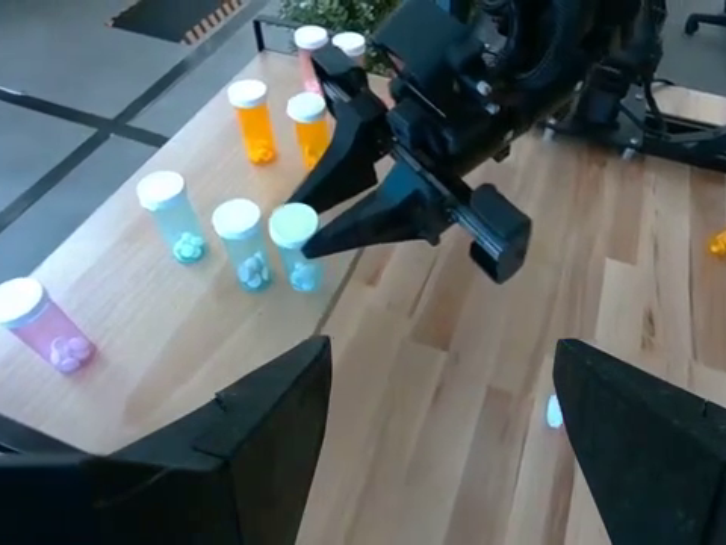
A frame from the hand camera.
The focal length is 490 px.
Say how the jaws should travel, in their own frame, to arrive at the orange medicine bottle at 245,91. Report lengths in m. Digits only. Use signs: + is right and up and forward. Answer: -0.129, 0.061, 0.280
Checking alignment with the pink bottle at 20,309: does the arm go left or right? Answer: left
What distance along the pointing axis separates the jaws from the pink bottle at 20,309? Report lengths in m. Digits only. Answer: 0.121
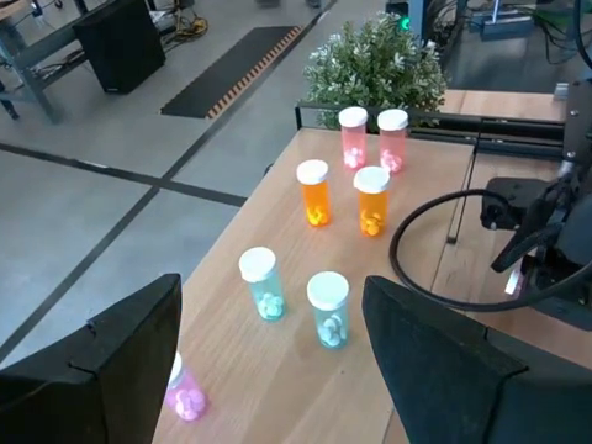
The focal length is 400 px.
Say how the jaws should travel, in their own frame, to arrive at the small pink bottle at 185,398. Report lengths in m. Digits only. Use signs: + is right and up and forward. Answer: -0.049, -0.143, 0.112
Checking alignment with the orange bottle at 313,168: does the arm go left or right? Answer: right
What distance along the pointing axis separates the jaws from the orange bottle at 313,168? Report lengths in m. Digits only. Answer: 0.245
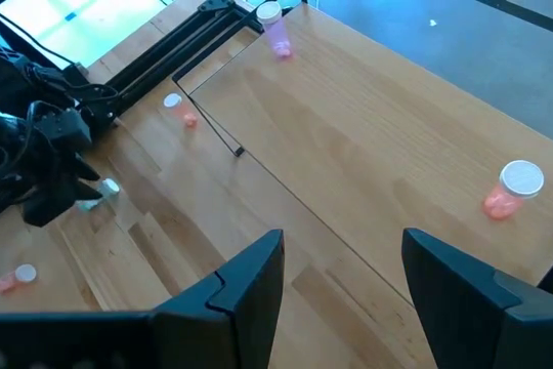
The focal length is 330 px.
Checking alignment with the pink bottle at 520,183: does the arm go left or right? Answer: right
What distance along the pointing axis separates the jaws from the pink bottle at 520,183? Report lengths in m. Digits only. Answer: 0.120
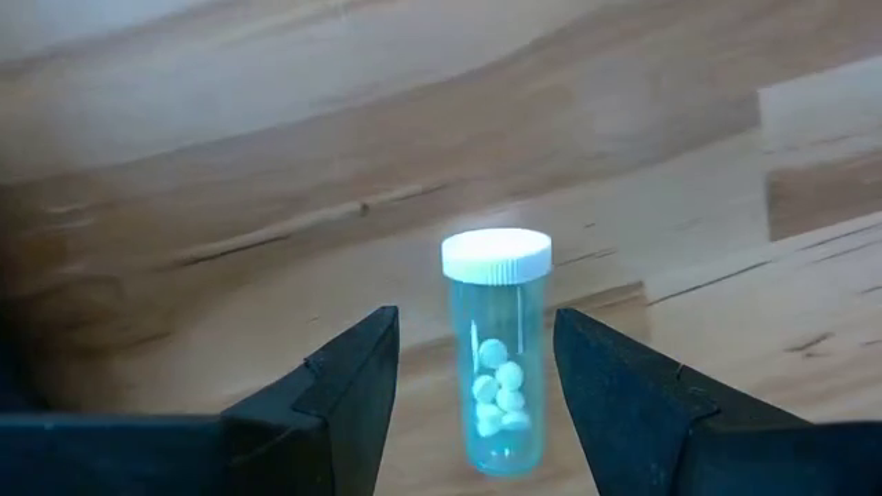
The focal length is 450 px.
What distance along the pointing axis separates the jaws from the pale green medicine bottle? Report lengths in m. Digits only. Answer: 0.006
